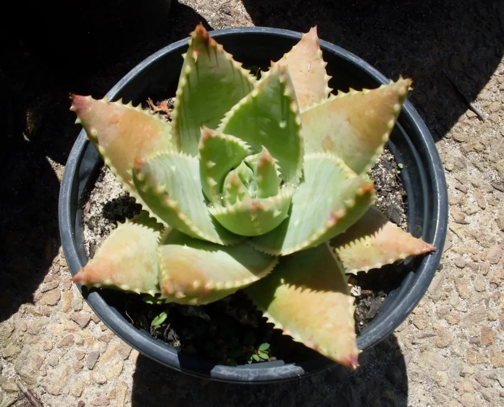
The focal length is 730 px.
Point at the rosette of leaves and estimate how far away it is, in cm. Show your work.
Location: (251, 191)
Opposite edges: (76, 120), (432, 247)
Size in pixels = √((432 − 76)² + (247 − 120)²) = 378 px
Actual size ≈ 17.8 cm
Depth = focal length × actual size / size in pixels = 730 × 17.8 / 378 = 34.4 cm
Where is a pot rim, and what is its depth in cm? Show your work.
Location: (262, 368)
Opposite edges: (82, 291), (446, 190)
Size in pixels = √((446 − 82)² + (291 − 190)²) = 378 px
Actual size ≈ 19.5 cm
Depth = focal length × actual size / size in pixels = 730 × 19.5 / 378 = 37.7 cm
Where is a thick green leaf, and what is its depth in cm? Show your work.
Location: (206, 89)
Opposite edges: (187, 152), (219, 44)
Size in pixels = √((219 − 187)² + (152 − 44)²) = 113 px
Actual size ≈ 5.3 cm
Depth = focal length × actual size / size in pixels = 730 × 5.3 / 113 = 34.2 cm
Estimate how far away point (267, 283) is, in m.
0.352
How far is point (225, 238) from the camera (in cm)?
34.9
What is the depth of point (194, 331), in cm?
38.3
